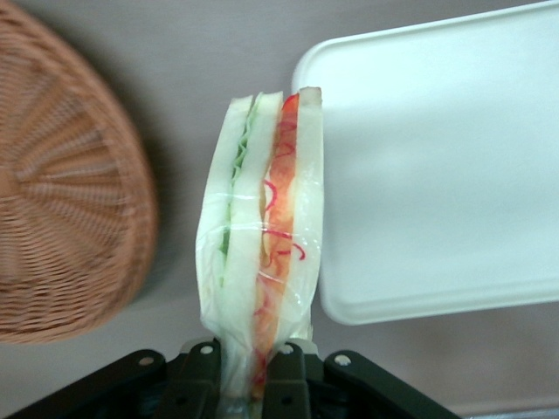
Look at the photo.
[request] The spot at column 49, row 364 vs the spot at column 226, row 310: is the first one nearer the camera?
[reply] No.
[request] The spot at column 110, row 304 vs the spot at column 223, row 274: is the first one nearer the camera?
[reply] No.
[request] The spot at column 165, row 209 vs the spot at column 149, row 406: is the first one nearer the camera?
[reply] No.
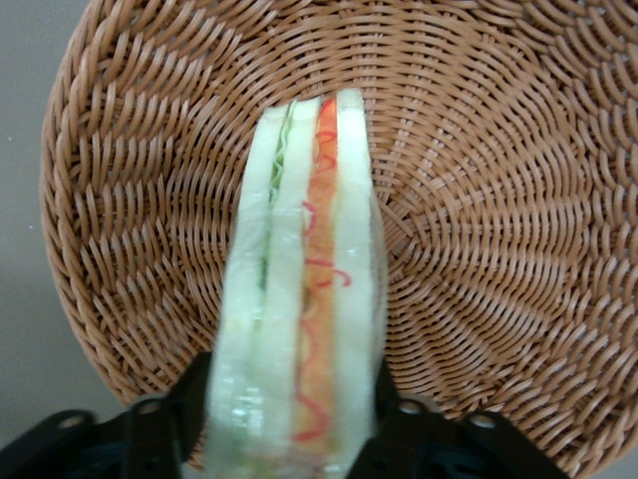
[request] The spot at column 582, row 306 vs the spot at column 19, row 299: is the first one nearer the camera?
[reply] Yes.
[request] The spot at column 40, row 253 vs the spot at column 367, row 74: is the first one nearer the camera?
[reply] No.
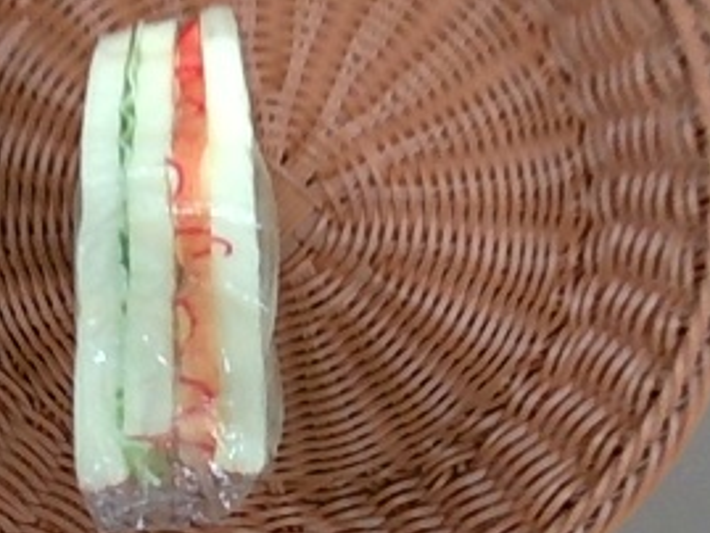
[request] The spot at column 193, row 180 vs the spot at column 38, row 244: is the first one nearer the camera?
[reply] Yes.
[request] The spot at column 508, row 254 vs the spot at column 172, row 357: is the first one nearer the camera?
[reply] No.
